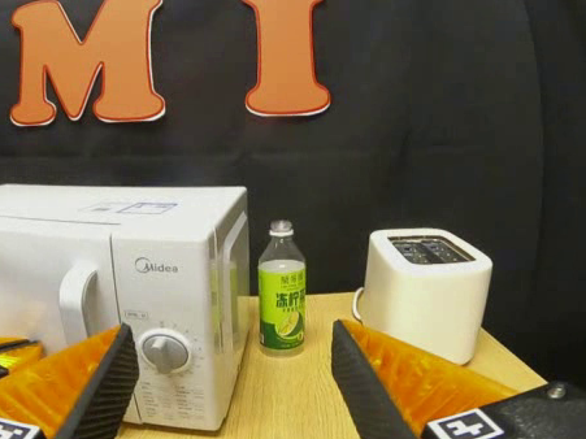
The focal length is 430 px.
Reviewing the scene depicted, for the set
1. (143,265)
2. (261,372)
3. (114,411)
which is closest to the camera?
(114,411)

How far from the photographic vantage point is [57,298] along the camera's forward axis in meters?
0.316

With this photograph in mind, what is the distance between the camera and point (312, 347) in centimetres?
57.3

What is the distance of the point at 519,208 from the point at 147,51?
32.90 inches

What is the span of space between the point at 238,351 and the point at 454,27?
0.748 m

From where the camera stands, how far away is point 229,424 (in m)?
0.398

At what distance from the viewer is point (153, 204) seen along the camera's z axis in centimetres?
41.8

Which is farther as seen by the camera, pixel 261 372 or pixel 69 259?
pixel 261 372

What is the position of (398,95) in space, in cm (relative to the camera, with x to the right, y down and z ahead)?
(20.4, -25.4, 72.6)

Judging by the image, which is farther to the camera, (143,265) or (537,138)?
(537,138)

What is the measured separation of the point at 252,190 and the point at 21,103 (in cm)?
52.6

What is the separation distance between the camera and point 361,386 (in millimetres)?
130

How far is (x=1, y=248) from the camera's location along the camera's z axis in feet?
1.007

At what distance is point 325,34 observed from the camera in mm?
692

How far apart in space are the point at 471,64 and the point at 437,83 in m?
0.094

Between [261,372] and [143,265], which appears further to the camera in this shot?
[261,372]

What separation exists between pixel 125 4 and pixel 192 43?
0.571 feet

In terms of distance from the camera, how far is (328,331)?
0.616 metres

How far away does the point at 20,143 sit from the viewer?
0.711m

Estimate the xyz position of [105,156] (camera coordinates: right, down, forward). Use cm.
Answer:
(-35.8, -12.9, 72.7)

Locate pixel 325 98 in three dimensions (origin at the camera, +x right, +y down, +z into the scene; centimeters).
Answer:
(6.3, -24.7, 72.0)

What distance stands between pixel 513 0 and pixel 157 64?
780mm

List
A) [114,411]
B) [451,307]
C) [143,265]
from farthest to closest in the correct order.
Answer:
[451,307] → [143,265] → [114,411]
